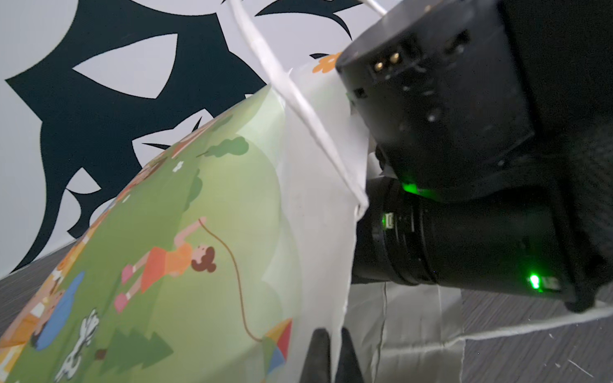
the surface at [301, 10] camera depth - 42.9 centimetres
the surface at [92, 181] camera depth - 39.3 centimetres
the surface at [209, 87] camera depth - 41.4 centimetres
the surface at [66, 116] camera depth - 34.6 centimetres
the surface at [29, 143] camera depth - 34.2 centimetres
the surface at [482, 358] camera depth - 22.0 centimetres
